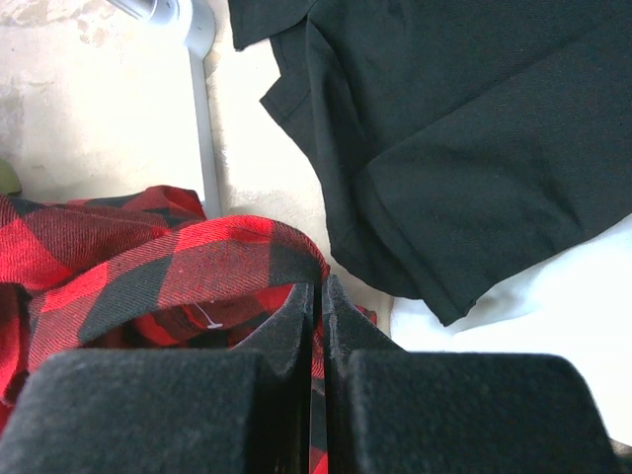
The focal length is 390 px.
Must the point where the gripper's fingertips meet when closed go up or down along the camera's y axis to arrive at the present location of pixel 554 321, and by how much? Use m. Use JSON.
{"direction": "down", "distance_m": 0.023}

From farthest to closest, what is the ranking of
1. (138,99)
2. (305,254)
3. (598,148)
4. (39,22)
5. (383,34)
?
(39,22) → (138,99) → (383,34) → (598,148) → (305,254)

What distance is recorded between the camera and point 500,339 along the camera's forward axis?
19.7 centimetres

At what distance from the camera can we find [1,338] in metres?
0.158

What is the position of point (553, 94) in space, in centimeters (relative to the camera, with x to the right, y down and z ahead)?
(10.4, -6.6, 17.2)

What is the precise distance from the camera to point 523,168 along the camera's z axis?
0.616 feet

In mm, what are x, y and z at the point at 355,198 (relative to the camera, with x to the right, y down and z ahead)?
(18, -24, 215)

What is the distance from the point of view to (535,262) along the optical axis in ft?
0.624

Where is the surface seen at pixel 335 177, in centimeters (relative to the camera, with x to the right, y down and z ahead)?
(0.7, -3.5, 20.9)

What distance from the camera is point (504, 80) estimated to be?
0.186 meters

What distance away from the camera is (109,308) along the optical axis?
13.7 cm

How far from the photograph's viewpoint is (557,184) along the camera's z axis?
18.4 cm

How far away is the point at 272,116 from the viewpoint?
0.932 feet

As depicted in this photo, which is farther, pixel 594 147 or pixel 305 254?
pixel 594 147

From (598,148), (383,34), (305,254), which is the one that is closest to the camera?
(305,254)

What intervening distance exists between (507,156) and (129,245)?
7.13 inches

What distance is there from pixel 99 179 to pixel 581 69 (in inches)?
14.10

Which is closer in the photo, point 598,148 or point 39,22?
point 598,148

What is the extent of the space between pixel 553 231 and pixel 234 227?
154 millimetres

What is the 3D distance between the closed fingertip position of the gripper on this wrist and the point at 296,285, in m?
0.021

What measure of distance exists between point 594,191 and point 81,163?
0.390 metres

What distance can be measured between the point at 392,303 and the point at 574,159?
132mm

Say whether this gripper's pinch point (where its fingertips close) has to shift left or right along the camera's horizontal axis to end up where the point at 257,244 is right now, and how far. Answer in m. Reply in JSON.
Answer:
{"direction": "left", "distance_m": 0.023}

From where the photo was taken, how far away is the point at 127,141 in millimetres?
332

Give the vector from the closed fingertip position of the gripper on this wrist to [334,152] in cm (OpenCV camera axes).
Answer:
(0.7, -6.5, 6.2)

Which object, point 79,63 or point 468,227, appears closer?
point 468,227

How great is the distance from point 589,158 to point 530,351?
95 mm
